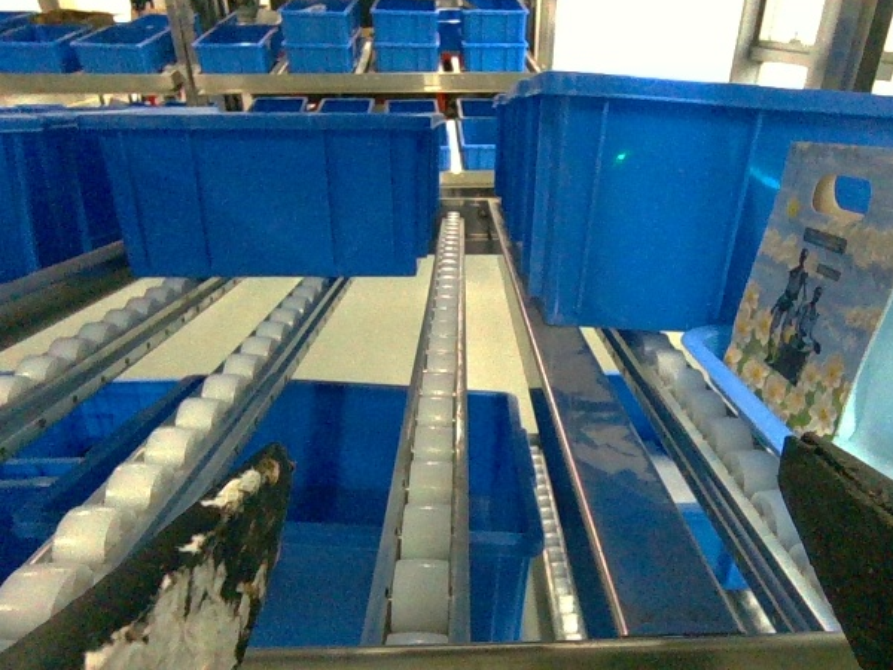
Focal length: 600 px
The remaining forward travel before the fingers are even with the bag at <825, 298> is 0.185m.
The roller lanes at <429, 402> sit 0.296m from the gripper's fingertips.
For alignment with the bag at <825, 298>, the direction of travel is right.
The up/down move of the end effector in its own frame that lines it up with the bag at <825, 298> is 0.069m down.
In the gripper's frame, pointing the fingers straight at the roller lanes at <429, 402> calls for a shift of 0.047m to the left and 0.173m down.
